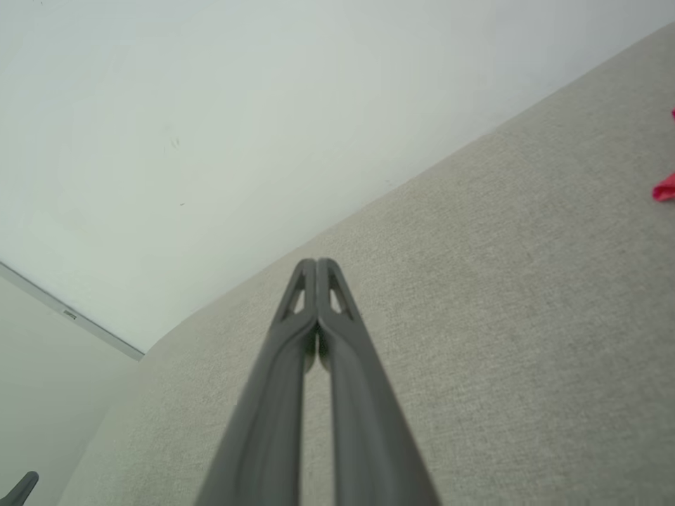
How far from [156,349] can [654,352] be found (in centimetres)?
76.3

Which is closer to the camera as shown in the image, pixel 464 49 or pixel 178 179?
pixel 464 49

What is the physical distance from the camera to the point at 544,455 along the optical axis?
0.171 m

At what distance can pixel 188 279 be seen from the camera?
33.68 inches

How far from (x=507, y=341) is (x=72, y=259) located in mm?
1037

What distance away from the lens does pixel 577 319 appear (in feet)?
0.663

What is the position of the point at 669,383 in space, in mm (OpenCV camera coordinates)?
(152, 60, 160)

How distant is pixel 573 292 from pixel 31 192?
3.359 ft

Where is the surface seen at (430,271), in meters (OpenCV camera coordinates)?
(0.080, 0.015, 0.301)

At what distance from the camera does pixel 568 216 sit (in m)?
0.252

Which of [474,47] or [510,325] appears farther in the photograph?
[474,47]

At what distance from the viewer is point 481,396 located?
8.10 inches

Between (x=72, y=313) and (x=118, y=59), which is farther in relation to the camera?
(x=72, y=313)

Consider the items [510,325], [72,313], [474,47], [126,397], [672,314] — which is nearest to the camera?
[672,314]

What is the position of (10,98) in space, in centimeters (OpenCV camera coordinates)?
(-64.7, -30.8, 61.0)

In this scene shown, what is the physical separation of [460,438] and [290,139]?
54.5 centimetres

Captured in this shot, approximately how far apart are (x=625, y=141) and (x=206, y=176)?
25.08 inches

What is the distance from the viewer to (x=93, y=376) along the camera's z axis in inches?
39.80

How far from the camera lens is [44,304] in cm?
96.8

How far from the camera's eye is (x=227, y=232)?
75.3cm

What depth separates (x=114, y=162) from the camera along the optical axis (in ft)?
2.219

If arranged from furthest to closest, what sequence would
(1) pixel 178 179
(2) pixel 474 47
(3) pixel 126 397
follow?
(1) pixel 178 179 → (3) pixel 126 397 → (2) pixel 474 47

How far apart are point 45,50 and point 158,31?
23.3 centimetres
